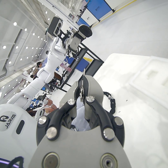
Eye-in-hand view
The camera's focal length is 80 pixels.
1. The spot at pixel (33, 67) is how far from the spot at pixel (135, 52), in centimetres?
688.7 cm.
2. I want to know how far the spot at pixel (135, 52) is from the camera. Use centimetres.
129.6 cm.
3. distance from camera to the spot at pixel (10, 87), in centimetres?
534.0 cm.
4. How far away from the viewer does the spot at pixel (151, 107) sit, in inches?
13.8 in.
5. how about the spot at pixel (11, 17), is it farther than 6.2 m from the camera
No.
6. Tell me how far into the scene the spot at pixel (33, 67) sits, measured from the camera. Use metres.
5.939 m.
